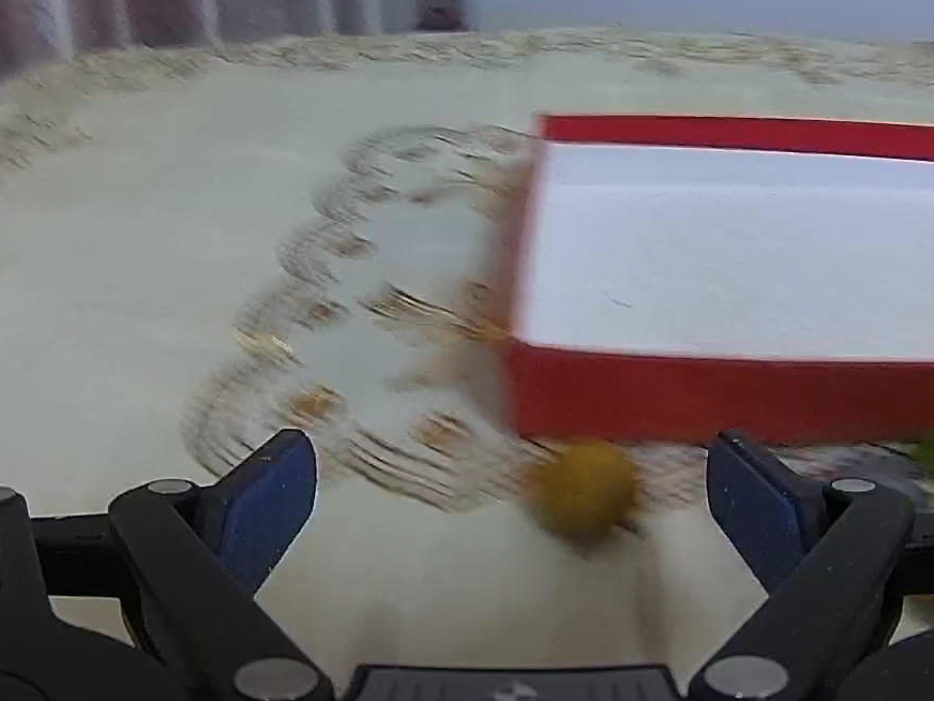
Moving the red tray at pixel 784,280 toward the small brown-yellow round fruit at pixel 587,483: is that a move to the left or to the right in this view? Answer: Left.
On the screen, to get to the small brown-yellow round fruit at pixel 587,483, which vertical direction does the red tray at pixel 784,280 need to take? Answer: Down.
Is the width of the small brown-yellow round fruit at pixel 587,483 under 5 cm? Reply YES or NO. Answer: YES.
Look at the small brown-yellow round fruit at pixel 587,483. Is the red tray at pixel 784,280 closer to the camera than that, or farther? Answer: Farther.
